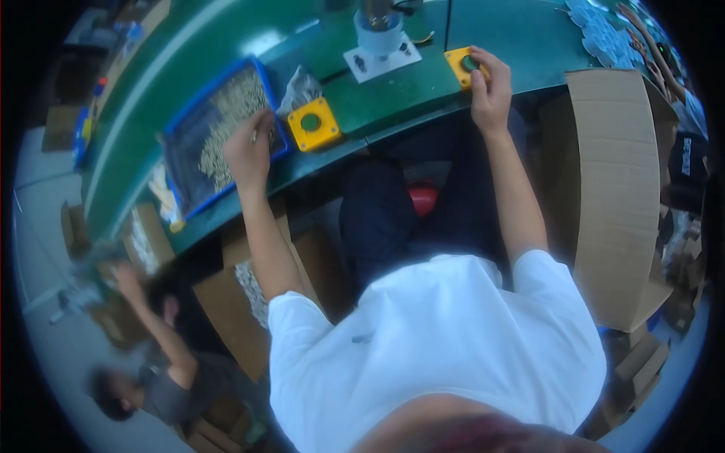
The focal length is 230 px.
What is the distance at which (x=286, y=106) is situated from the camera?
332 millimetres

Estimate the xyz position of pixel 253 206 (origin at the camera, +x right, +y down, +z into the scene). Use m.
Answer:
(-0.181, -0.035, 0.336)

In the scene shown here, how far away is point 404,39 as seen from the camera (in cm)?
25.0

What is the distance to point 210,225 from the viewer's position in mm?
447

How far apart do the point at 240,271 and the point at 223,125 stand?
74.3cm

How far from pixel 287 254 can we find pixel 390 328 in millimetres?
237

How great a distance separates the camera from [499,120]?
0.951ft

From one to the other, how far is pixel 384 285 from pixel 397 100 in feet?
1.084

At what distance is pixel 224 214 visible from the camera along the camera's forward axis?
43.7 cm

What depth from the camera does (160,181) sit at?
1.348 ft

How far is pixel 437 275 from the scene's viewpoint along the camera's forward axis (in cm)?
39.7

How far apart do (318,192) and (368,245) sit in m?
0.710

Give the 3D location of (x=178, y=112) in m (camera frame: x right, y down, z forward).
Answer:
(-0.468, -0.287, 0.375)

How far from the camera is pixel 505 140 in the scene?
0.313 meters

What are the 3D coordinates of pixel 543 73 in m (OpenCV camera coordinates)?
(0.359, -0.319, 0.288)

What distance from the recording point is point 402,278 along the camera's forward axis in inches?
17.05

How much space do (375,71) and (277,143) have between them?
20.6 centimetres

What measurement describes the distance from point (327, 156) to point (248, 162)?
13.4cm
